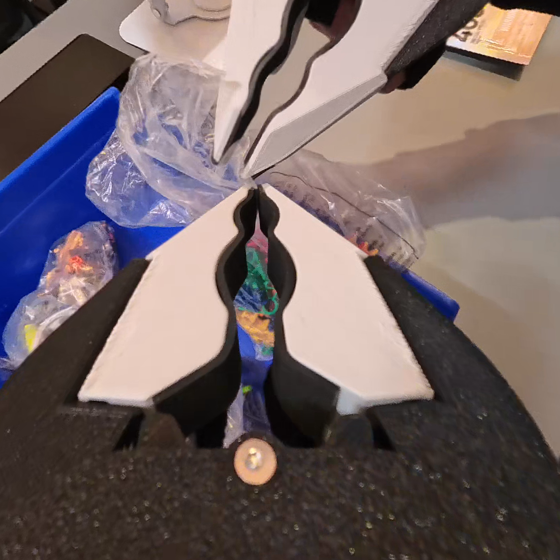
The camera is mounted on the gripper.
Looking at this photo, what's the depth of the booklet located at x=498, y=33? 361 millimeters.
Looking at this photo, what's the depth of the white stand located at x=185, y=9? 403 millimeters.
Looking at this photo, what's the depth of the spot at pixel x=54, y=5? 1596 millimeters.
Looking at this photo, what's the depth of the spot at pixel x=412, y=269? 318 millimeters.
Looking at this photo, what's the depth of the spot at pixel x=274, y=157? 138 millimeters.
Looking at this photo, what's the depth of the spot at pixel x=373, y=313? 82 millimeters.
